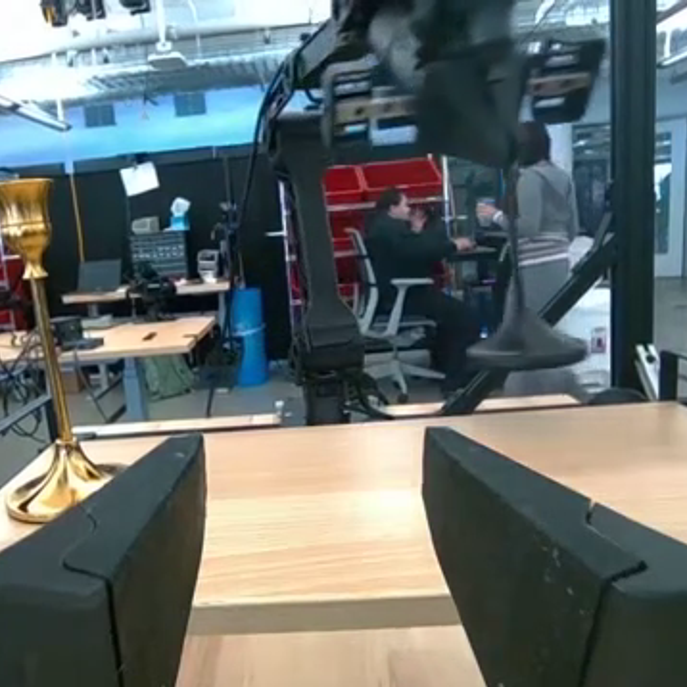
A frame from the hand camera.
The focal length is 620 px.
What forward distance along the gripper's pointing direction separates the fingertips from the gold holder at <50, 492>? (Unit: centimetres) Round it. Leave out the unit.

17

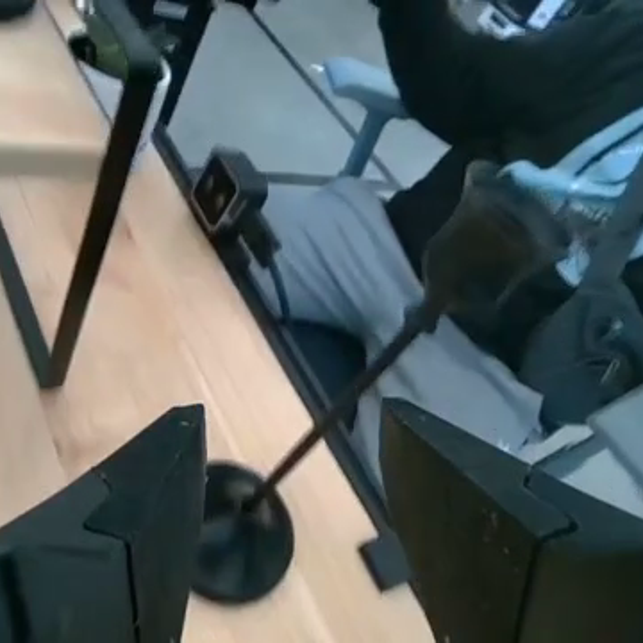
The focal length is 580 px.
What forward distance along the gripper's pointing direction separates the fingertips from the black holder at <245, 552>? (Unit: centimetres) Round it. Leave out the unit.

12

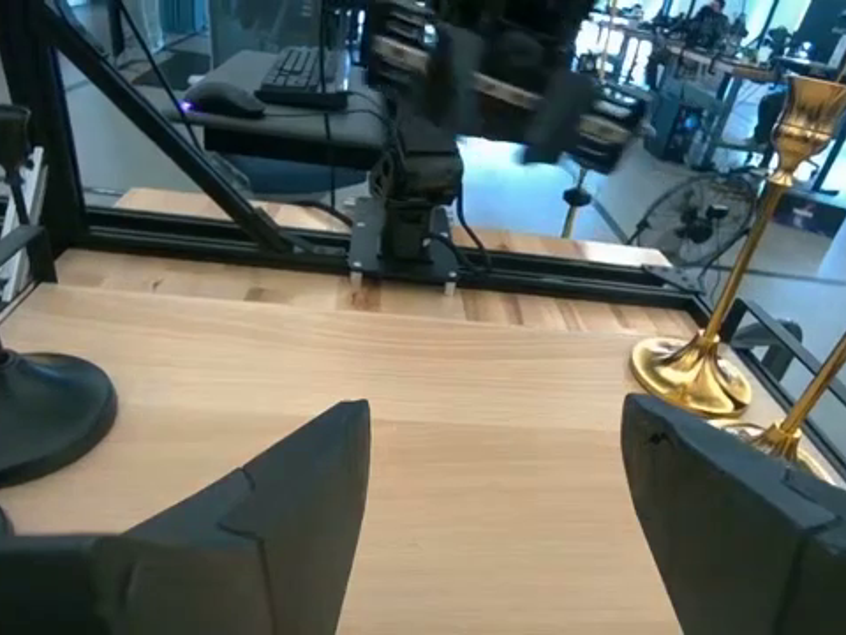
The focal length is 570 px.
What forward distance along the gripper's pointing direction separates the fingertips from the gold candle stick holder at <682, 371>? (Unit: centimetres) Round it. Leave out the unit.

19

